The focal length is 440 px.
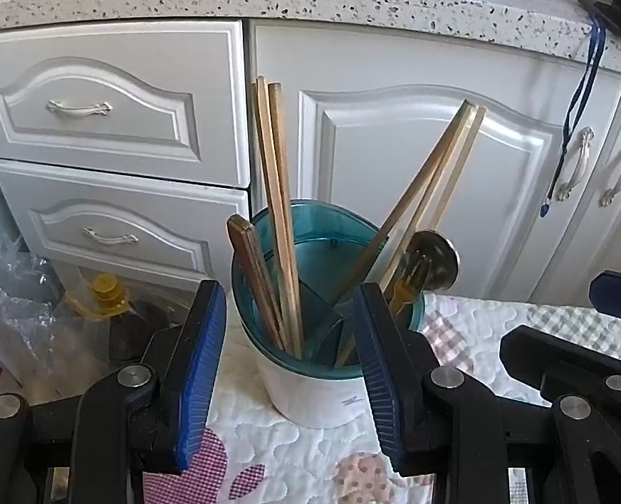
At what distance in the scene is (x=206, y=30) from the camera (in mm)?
403

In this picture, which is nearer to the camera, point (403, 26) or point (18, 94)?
point (403, 26)

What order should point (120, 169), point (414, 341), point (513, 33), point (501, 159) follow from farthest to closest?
1. point (120, 169)
2. point (501, 159)
3. point (513, 33)
4. point (414, 341)

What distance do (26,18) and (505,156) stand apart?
62.4 centimetres

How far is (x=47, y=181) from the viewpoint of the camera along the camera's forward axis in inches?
23.12

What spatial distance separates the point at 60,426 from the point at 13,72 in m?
0.599

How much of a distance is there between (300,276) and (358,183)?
25.7 cm

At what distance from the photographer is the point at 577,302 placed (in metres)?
0.650

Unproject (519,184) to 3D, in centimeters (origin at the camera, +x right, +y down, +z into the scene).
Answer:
(26.6, -7.8, 50.8)

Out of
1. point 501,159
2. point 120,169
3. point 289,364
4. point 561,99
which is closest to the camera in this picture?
point 289,364

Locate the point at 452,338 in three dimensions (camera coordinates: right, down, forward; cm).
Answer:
(13.3, 8.3, 39.3)

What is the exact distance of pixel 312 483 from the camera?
0.973 feet

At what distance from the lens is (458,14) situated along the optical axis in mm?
358

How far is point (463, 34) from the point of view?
14.63 inches

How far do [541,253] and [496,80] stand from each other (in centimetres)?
28.5

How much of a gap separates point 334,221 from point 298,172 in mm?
252

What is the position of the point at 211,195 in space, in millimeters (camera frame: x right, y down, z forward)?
(-128, -72, 553)

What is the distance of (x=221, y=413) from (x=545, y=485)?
1.002ft

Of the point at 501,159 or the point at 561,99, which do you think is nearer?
the point at 561,99

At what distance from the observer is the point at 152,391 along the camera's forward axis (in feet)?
0.262

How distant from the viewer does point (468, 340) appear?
0.392 metres

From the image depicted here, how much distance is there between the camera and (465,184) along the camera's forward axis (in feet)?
1.703

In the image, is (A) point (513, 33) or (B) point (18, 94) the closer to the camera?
(A) point (513, 33)
